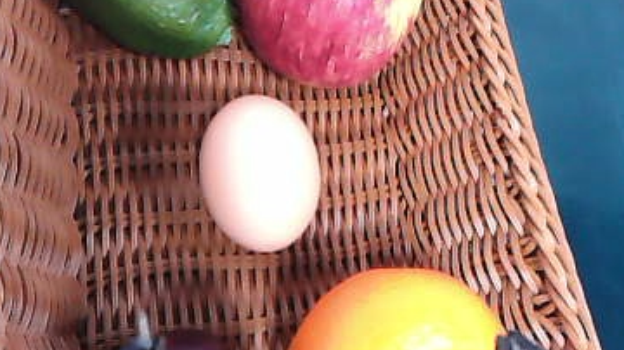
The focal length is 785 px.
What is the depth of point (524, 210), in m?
0.287
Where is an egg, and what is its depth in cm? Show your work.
Location: (258, 172)
Endpoints: (259, 96), (259, 252)
Size in pixels = 252 - 96 = 156 px
Actual size ≈ 5.7 cm
Distance = focal length · actual size / size in pixels = 785 · 5.7 / 156 = 28.7 cm
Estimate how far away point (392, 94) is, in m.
0.342
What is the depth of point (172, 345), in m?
0.230
